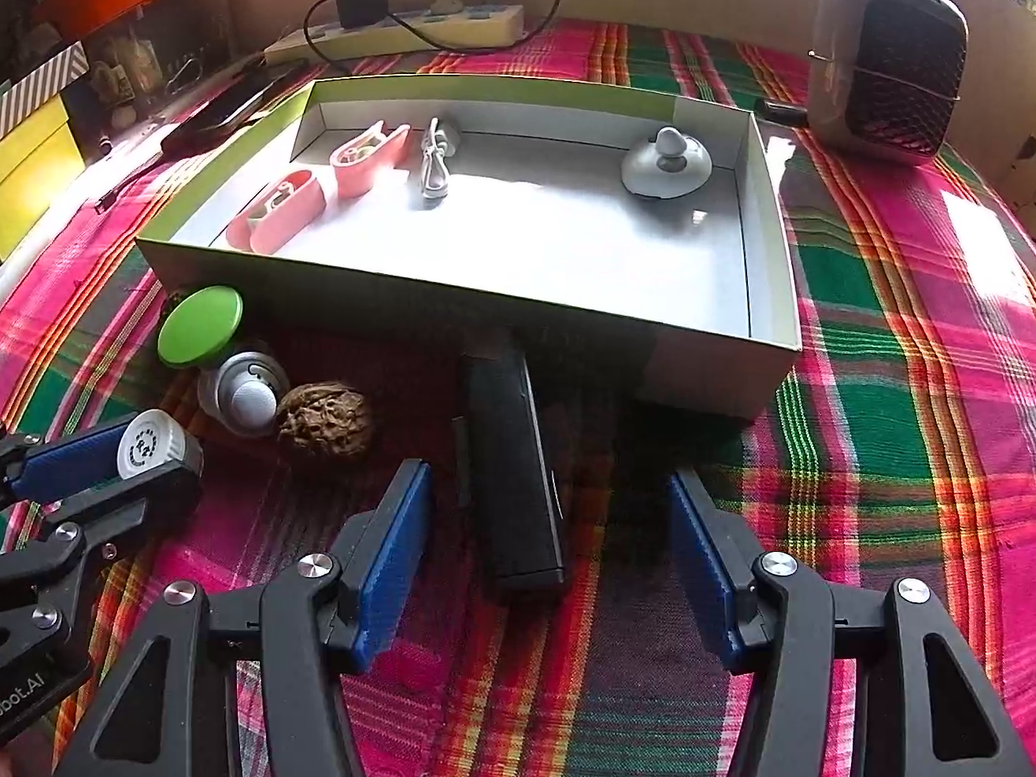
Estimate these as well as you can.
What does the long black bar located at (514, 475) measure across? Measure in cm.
2.0
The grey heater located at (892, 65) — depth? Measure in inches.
7.6
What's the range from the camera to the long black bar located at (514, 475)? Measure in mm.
100
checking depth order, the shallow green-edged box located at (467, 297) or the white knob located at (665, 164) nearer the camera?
shallow green-edged box
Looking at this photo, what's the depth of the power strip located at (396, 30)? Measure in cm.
34.9
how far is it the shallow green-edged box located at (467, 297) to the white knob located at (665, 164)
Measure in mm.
117
